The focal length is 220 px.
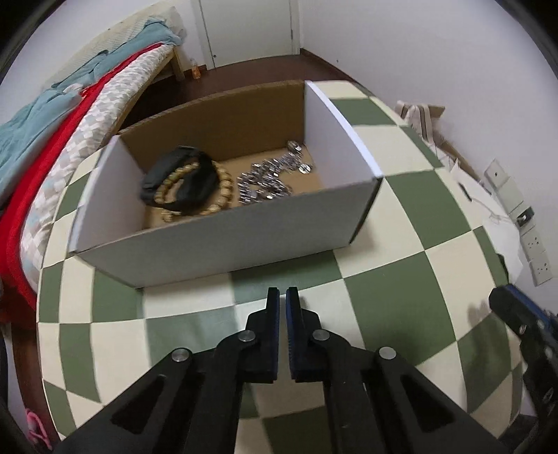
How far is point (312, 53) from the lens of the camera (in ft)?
4.661

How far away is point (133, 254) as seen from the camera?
9.9cm

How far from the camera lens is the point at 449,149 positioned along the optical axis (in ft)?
1.869

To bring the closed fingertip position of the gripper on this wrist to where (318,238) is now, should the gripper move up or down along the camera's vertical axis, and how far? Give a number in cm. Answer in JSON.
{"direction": "up", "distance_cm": 3.4}

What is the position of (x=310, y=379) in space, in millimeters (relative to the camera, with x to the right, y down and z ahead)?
(11, 52, 65)

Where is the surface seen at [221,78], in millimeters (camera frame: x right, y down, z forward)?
(-487, -1306, 1366)

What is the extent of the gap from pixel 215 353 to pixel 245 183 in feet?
0.474

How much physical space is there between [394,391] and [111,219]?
0.632 feet

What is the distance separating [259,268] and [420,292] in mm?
123

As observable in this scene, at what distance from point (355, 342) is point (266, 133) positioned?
0.615 ft

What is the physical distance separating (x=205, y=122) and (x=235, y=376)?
0.603 feet

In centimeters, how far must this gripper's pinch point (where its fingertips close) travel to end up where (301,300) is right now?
1.7

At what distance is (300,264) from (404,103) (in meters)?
0.657

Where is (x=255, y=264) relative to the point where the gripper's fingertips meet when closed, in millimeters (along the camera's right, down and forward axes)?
(-17, -16, 15)

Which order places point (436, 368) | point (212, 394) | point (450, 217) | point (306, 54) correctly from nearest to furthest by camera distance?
point (212, 394) → point (436, 368) → point (450, 217) → point (306, 54)

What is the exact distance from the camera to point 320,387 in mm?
109

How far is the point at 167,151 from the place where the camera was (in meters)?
0.172

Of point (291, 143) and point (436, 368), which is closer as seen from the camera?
point (436, 368)

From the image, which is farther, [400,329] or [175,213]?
[175,213]

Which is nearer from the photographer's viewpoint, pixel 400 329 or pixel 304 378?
pixel 304 378

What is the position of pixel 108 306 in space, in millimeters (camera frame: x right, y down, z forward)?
(-154, 63, 137)

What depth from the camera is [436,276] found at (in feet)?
0.445

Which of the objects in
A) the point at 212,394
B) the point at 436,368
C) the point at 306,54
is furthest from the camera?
the point at 306,54

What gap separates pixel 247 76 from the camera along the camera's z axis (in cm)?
132.8

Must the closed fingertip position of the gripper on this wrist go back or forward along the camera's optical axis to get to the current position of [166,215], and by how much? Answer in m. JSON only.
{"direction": "forward", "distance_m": 0.036}

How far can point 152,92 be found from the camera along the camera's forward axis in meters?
1.467

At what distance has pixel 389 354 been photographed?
6.3 centimetres
